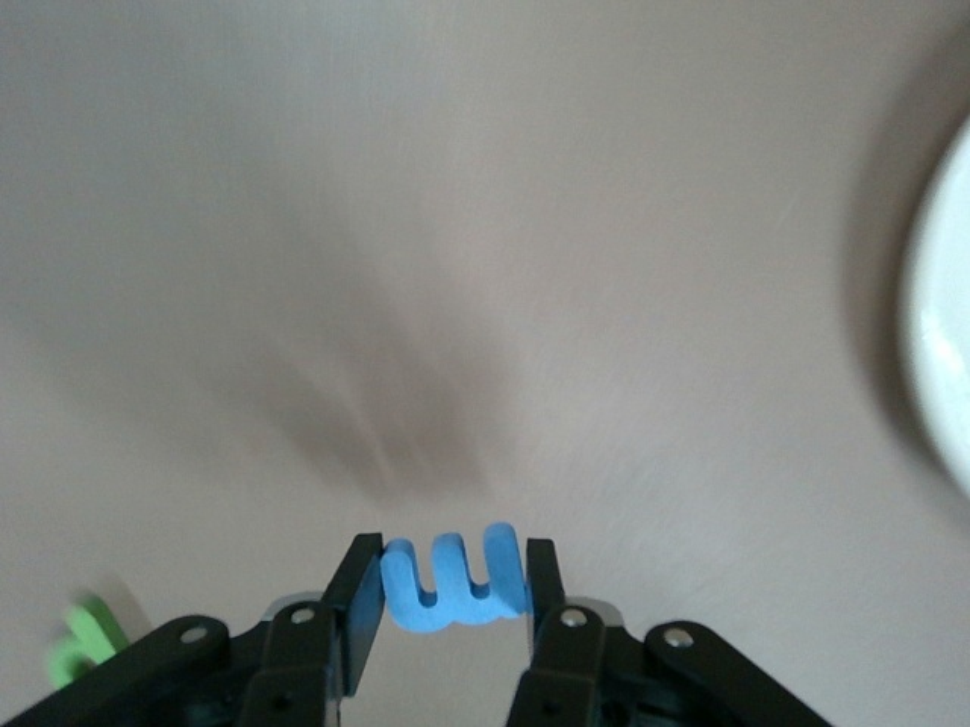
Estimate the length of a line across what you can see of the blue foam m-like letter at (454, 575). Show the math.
Physical size ≈ 2.3 cm
Opposite edges: (448, 533), (461, 623)
Size in pixels = √((461 - 448)² + (623 - 533)²) = 91 px
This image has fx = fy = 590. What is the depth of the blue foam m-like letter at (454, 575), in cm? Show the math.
Depth = focal length × physical size / size in pixels = 590 × 2.3 / 91 = 14.9 cm
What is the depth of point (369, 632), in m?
0.143
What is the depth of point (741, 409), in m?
0.206
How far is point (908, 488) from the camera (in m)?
0.215
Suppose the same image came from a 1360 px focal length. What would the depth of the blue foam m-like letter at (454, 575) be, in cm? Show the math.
Depth = focal length × physical size / size in pixels = 1360 × 2.3 / 91 = 34.4 cm
